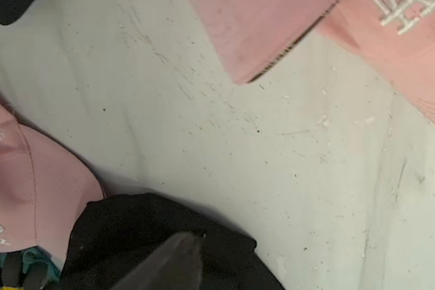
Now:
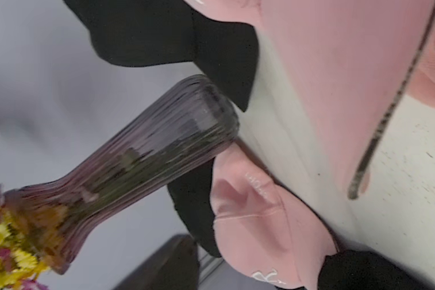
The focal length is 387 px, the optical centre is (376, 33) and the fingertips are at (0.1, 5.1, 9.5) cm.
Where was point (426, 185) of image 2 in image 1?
[247, 116]
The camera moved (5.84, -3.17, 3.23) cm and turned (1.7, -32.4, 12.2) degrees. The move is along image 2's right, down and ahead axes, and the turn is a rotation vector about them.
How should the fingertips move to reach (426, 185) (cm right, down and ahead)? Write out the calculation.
Match in image 1: (247, 116)
Lens distortion: small
With the camera's turn undone = (247, 116) rotated by (-1.7, 32.4, -12.2) degrees = (492, 129)
Shift in x = 492 - 426 = 66 px
Pixels from centre = 492 - 376 = 116 px
Depth = (focal length * move right - pixels from centre * move ahead) / shift = (387 * 5.84 - 116 * 3.23) / 66 = (2260.08 - 374.68) / 66 = 1885.4 / 66 = 28.6 cm
Right of the camera: about 3.6 cm
Down from the camera: about 10.4 cm
Offset = (right, down, depth) - fingertips = (3.6, 10.4, 28.6) - (0.1, 5.1, 9.5) = (3.5, 5.3, 19.1) cm
Between the fingers? no
